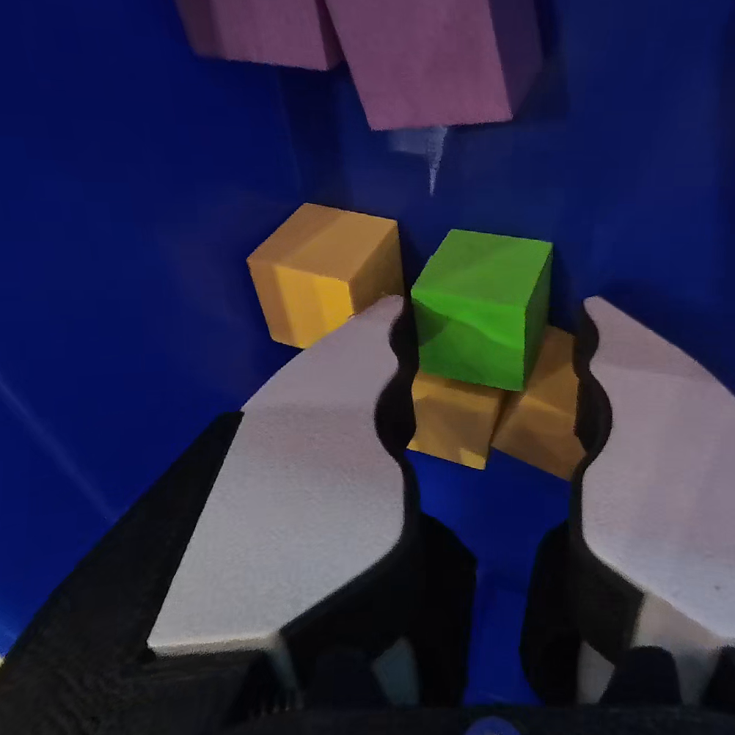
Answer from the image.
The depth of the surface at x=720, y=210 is 10.6 cm.
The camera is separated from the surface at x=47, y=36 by 9.0 cm.
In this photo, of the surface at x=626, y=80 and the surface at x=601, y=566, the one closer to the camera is the surface at x=601, y=566.
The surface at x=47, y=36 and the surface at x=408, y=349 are 7.1 cm apart.
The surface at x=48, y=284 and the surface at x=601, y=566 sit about 9.1 cm from each other.
